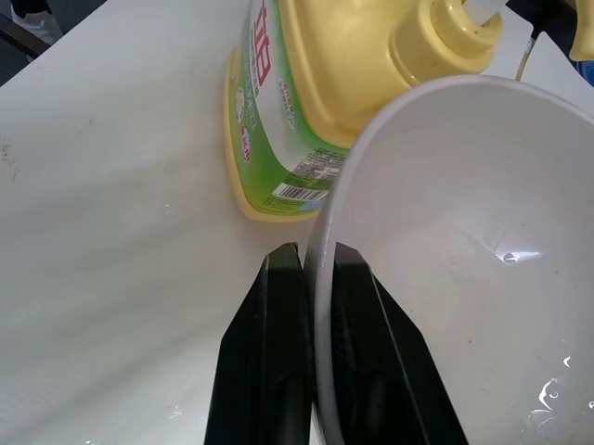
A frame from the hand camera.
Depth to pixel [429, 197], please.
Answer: Pixel [429, 197] sits about 13.1 cm away.
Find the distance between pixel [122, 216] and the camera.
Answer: 23.5 cm, roughly.
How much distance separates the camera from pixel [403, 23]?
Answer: It's roughly 12.3 cm from the lens.
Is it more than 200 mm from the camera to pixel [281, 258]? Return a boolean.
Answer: false
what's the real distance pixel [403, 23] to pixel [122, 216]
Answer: Estimated: 19.6 cm.
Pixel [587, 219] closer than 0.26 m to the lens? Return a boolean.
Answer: true
